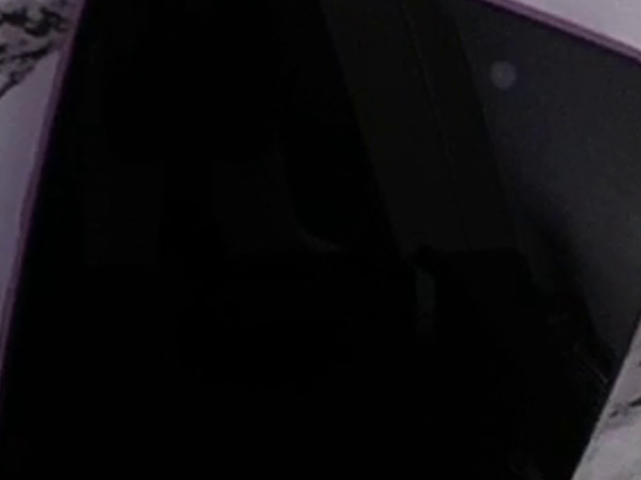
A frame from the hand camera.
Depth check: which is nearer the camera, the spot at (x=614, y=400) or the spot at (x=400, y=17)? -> Should be the spot at (x=400, y=17).
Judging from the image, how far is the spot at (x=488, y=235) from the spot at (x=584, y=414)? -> My estimate is 2.9 cm.
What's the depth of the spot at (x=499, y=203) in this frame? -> The depth is 8.4 cm.
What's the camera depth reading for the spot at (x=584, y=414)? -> Somewhere near 9.4 cm.
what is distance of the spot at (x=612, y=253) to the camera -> 8.8 cm.
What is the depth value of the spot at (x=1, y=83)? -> 8.0 cm or so.
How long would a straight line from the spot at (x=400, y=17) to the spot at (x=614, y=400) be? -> Best guess: 6.4 cm.
